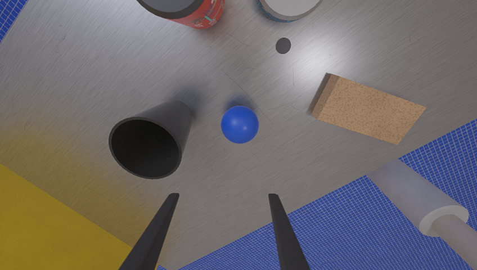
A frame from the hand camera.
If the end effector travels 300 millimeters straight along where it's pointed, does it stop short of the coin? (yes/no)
No.
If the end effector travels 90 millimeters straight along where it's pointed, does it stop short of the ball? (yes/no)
Yes.
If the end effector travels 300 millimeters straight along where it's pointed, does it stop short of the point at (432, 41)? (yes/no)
No.
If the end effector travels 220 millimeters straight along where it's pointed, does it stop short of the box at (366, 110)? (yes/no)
No.
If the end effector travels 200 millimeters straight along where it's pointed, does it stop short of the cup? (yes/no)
No.
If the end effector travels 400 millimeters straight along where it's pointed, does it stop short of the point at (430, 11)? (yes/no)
No.
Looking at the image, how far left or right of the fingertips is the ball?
Right by 13 millimeters.
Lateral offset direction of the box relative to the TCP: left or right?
Right.
